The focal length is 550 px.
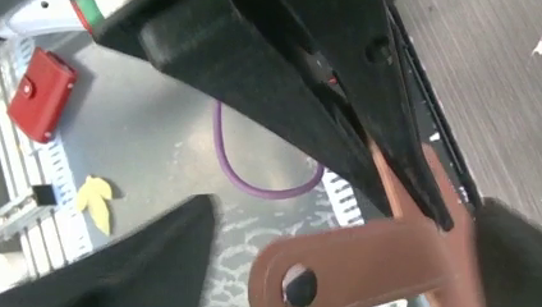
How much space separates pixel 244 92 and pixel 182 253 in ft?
0.129

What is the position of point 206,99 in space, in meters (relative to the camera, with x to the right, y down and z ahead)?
(-0.070, -0.061, 0.637)

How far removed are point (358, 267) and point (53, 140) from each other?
71.1 cm

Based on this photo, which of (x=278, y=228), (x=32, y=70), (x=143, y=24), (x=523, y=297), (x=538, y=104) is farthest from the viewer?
(x=32, y=70)

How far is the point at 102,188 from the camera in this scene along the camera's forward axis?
71.9 cm

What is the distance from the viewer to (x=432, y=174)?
0.178 metres

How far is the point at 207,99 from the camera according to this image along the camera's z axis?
0.636 m

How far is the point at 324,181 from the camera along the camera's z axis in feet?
1.812

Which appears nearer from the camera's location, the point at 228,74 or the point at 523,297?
the point at 523,297

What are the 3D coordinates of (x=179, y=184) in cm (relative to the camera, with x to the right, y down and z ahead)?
(-10.1, 3.5, 65.6)

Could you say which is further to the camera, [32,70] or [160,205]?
[32,70]

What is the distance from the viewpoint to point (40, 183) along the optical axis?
30.80 inches

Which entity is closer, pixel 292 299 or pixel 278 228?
pixel 292 299

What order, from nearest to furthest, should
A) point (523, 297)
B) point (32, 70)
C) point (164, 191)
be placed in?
point (523, 297) < point (164, 191) < point (32, 70)

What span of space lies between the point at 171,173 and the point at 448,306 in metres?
0.542

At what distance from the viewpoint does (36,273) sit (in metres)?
0.792

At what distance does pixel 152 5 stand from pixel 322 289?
0.239ft

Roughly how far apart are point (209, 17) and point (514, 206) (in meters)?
0.408

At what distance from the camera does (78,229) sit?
745 millimetres

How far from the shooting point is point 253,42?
0.122 m

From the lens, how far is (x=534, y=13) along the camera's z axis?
44.4 cm

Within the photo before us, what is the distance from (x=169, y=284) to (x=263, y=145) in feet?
1.567

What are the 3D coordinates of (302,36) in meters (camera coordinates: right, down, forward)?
(0.008, -0.029, 0.136)
